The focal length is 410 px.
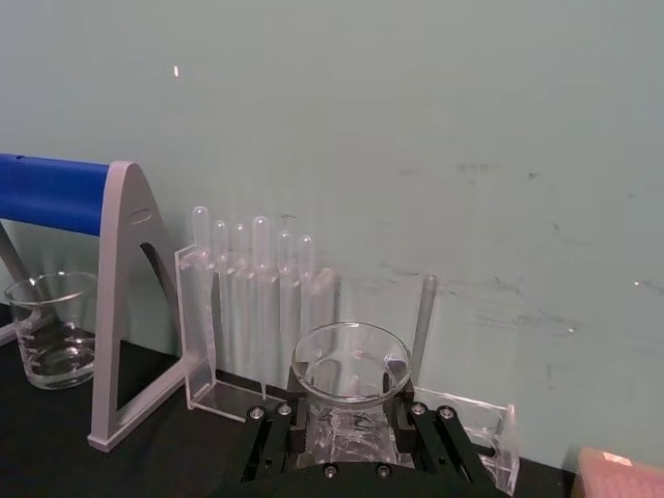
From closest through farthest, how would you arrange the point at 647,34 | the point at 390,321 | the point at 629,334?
the point at 647,34 < the point at 629,334 < the point at 390,321

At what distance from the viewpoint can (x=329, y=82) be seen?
0.366 meters

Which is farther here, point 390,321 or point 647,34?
point 390,321

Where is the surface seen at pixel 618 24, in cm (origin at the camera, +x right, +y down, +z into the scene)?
(20.1, -15.6, 28.1)

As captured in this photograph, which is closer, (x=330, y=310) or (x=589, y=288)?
(x=589, y=288)

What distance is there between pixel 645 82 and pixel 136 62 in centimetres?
46.4

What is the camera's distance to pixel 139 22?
0.420 m

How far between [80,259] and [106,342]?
0.247 m

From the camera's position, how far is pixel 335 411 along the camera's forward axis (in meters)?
0.141

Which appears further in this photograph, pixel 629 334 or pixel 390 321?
pixel 390 321

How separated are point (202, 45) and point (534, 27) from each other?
29.8 centimetres

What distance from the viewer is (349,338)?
0.168 m

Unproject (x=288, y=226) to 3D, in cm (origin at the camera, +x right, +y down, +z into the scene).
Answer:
(-4.2, -2.4, 42.9)

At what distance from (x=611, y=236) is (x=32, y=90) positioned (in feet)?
2.128

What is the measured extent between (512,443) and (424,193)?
231mm

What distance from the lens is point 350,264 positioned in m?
0.414

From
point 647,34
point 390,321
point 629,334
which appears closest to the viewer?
point 647,34

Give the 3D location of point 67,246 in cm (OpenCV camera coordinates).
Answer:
(-37.0, -0.4, 57.3)

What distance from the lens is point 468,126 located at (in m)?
0.335

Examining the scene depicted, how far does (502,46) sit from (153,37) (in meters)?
0.340

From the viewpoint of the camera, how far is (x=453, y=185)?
0.353 meters

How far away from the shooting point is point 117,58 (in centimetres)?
44.4

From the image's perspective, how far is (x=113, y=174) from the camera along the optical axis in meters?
0.370
